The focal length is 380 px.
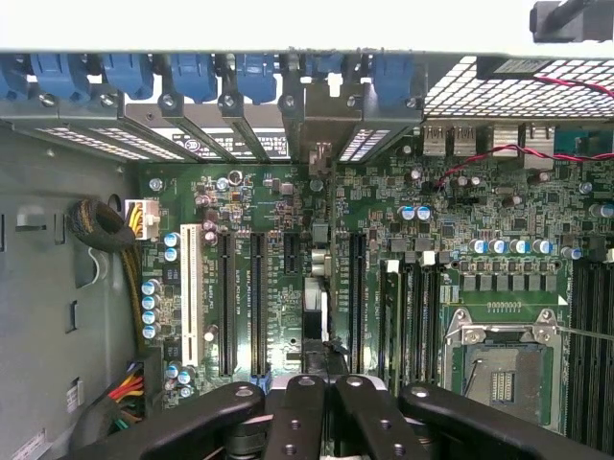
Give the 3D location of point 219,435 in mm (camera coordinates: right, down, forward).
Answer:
(-21, 50, 92)

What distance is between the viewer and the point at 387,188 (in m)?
0.236

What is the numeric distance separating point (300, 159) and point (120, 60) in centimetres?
12.1

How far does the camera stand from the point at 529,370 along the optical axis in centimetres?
24.1

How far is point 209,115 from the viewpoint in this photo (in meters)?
0.135

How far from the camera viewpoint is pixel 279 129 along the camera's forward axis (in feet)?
0.494

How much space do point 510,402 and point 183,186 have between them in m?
0.251

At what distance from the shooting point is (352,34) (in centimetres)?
8.5

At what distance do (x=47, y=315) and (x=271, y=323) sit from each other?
12.0 cm

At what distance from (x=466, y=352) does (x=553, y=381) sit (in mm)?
61

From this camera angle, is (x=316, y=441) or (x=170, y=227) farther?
(x=170, y=227)

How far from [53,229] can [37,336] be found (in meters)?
0.046

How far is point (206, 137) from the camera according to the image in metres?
0.165

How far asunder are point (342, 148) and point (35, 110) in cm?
12.0

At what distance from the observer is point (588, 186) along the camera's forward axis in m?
0.236

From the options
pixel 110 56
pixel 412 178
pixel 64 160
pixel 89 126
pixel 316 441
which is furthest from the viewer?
pixel 412 178

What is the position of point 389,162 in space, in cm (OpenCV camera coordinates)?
(5.2, -4.5, 23.5)

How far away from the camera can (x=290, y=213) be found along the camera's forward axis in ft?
0.775

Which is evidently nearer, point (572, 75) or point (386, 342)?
point (572, 75)

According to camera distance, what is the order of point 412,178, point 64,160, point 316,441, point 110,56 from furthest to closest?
point 412,178 → point 64,160 → point 110,56 → point 316,441

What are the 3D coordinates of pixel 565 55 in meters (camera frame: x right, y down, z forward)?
(0.061, -0.042, 0.087)

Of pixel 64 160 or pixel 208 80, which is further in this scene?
pixel 64 160

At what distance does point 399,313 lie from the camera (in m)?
0.237
